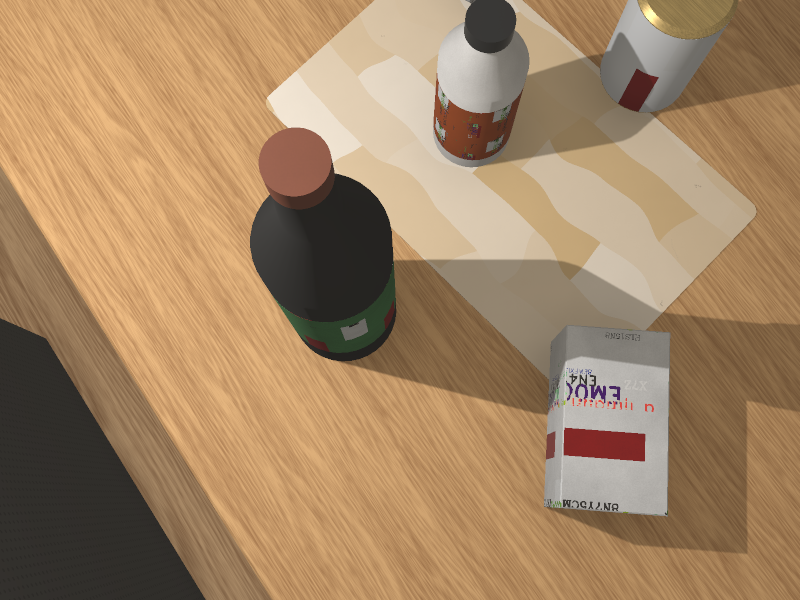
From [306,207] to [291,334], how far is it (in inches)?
11.36

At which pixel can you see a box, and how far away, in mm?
[608, 421], 577 mm

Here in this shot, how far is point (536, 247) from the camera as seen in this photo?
67.4 centimetres

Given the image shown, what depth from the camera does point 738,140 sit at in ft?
2.269

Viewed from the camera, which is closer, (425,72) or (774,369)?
(774,369)

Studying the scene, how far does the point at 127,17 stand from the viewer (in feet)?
2.355

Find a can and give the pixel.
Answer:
[660,49]

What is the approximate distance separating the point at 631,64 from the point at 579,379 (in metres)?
0.228

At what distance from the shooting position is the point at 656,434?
0.575 m

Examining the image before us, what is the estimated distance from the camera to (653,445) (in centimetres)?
57.4

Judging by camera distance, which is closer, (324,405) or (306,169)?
(306,169)

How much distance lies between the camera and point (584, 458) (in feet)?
1.878

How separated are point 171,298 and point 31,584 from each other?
16.90 inches

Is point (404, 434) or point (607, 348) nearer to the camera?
point (607, 348)

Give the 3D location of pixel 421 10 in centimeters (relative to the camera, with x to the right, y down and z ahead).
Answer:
(1.7, -22.8, 71.6)

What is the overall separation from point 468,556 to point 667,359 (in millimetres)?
192

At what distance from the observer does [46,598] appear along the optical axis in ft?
3.039

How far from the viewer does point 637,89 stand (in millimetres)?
660

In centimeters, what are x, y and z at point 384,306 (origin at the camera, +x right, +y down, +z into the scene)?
(-0.9, 0.4, 55.3)
